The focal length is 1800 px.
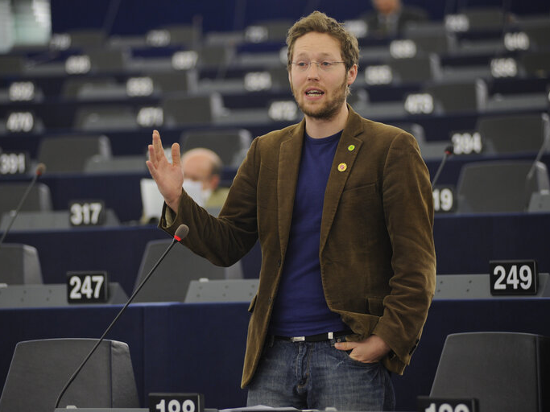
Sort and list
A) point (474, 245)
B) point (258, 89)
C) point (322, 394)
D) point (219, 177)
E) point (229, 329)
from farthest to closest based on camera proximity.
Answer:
point (258, 89) > point (219, 177) > point (474, 245) > point (229, 329) > point (322, 394)

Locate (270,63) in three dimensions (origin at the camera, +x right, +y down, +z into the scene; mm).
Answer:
(-42, -1499, 19021)

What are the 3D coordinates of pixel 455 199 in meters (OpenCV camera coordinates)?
(0.85, -0.03, 8.48)

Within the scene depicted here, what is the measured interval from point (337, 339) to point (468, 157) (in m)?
6.80

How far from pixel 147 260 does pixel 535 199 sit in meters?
1.95

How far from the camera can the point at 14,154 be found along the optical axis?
38.8 feet

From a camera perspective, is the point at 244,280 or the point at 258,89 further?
the point at 258,89

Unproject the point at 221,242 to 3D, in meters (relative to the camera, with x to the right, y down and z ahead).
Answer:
(-0.12, 0.09, 4.20)

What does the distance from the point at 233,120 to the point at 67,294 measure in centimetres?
772

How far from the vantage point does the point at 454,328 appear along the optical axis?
6.04 meters

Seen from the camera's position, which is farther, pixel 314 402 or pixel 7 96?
pixel 7 96

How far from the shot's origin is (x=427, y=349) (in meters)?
6.07

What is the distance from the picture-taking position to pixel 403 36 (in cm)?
1948

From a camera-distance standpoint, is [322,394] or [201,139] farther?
[201,139]

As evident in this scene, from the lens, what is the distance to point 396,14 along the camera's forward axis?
20515mm

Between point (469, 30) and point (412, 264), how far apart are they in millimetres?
16384

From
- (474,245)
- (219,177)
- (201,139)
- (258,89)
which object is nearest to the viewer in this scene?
(474,245)

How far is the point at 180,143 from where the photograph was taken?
42.5 feet

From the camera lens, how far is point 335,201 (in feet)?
12.9

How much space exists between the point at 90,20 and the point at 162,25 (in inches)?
43.7

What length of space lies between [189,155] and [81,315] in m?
3.39

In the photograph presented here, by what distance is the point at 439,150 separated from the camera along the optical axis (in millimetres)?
11471

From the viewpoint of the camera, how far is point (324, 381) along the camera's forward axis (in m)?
3.86
